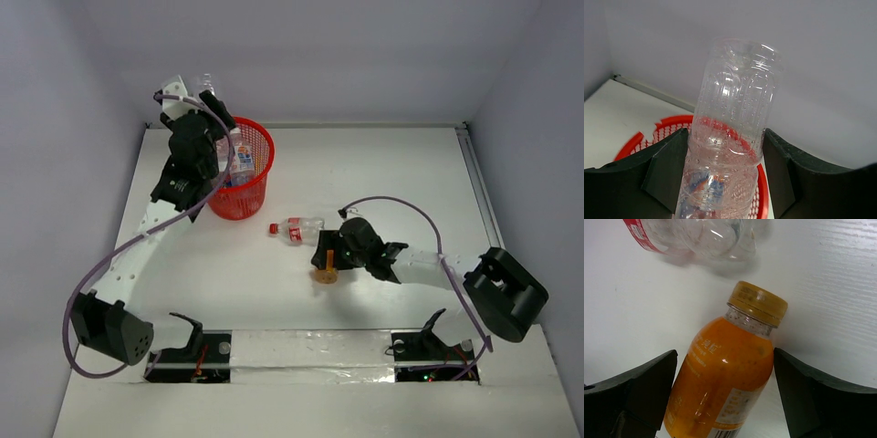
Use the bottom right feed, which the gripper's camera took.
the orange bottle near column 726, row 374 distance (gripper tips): 5 cm
